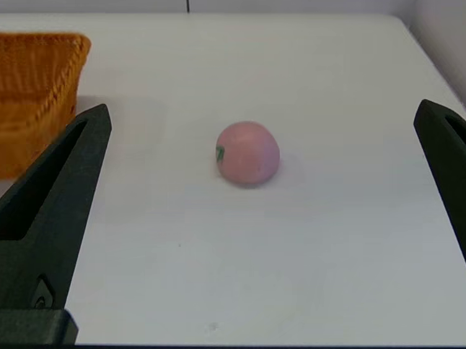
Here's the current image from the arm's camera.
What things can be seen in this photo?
A pink round fruit-like object, an orange-brown basket, a white table and dark gripper fingers

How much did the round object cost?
Can't tell from the photo

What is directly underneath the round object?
A white tabletop

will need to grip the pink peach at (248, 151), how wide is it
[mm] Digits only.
58

